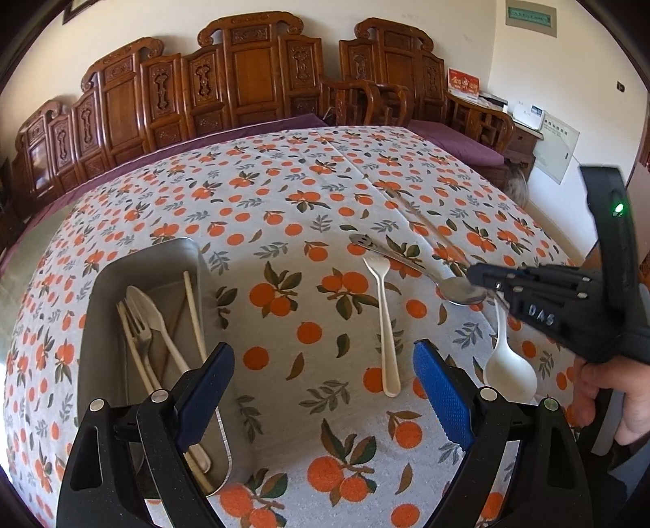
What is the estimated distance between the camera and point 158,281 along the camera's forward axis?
0.220 metres

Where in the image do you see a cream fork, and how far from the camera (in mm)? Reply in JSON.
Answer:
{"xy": [384, 324], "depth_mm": 209}

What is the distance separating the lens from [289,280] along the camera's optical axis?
9.49 inches

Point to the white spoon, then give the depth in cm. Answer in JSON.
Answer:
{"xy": [508, 369], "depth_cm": 16.8}

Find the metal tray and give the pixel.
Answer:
(96,324)

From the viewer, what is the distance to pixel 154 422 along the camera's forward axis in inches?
2.10

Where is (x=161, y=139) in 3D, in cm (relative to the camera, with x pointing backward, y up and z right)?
(-90.1, 67.4, -80.7)

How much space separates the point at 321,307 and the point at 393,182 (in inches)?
10.54

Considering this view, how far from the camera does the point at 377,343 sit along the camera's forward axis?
7.84 inches

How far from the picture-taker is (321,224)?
301 mm

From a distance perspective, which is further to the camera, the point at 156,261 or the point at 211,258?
the point at 211,258

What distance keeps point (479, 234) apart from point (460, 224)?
0.032 meters

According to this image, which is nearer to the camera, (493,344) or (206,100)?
(493,344)

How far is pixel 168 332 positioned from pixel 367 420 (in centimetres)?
18.6

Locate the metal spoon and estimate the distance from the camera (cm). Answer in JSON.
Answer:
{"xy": [459, 288], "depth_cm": 22.9}

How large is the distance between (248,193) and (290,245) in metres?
0.140

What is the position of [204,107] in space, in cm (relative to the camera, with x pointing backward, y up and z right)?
(-89.4, 80.7, -57.3)

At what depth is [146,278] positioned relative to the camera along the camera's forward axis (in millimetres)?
210

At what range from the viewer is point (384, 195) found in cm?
35.0

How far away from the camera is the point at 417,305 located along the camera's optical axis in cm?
22.4

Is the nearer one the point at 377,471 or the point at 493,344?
the point at 377,471
